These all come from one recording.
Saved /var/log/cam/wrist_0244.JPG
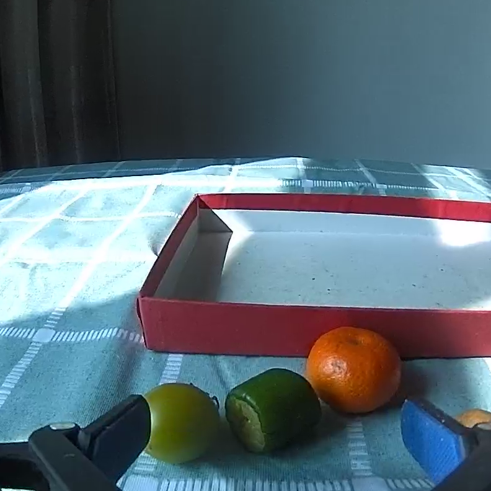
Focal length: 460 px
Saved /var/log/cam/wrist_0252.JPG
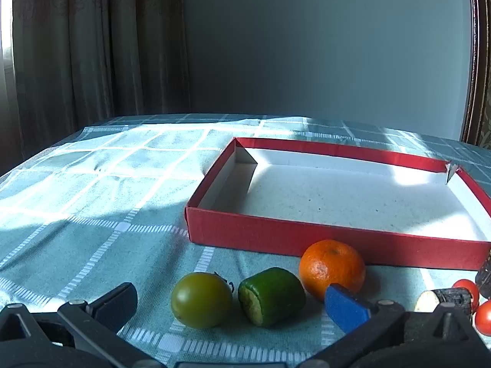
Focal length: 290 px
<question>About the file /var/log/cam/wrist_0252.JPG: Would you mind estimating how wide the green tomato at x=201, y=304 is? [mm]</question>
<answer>35</answer>
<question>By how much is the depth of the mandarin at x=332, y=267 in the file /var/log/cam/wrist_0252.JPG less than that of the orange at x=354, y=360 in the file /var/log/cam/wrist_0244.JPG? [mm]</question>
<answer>37</answer>
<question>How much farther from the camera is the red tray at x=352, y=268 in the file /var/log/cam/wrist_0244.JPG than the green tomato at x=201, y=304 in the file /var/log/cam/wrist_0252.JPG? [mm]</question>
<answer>194</answer>
